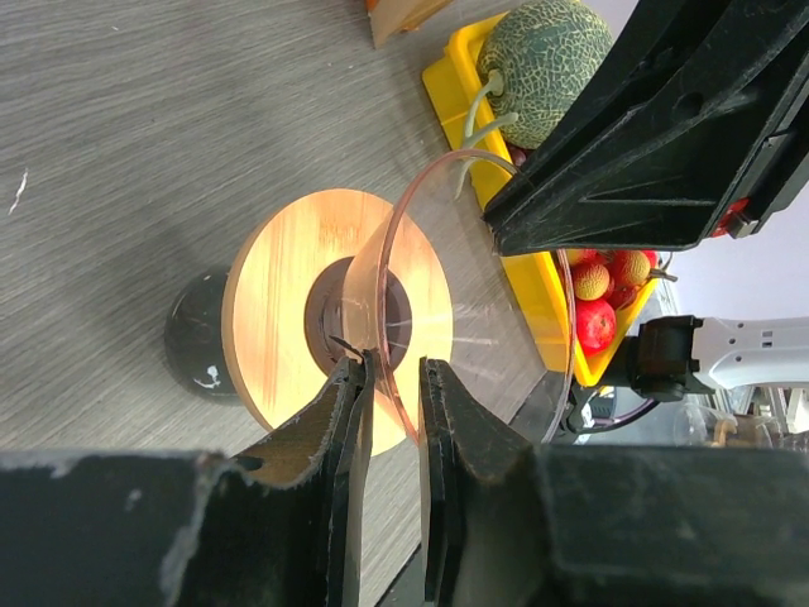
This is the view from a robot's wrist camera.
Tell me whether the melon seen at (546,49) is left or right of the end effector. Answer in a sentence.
For alignment with the melon seen at (546,49), the direction of travel is right.
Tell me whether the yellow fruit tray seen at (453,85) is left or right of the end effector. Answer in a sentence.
For alignment with the yellow fruit tray, the direction of travel is right.
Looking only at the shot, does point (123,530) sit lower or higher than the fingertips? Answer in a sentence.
Point (123,530) is lower in the shot.
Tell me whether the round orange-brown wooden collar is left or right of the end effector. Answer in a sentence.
For alignment with the round orange-brown wooden collar, the direction of travel is left.
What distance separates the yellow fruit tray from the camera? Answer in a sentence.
The yellow fruit tray appears at a camera distance of 43.3 cm.
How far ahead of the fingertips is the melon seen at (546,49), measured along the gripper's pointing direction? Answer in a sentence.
Along the gripper's pointing direction, the melon seen at (546,49) lies ahead of the fingertips by 30.6 cm.
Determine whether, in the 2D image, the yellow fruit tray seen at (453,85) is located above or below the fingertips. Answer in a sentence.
The yellow fruit tray seen at (453,85) appears above the fingertips in the 2D image.
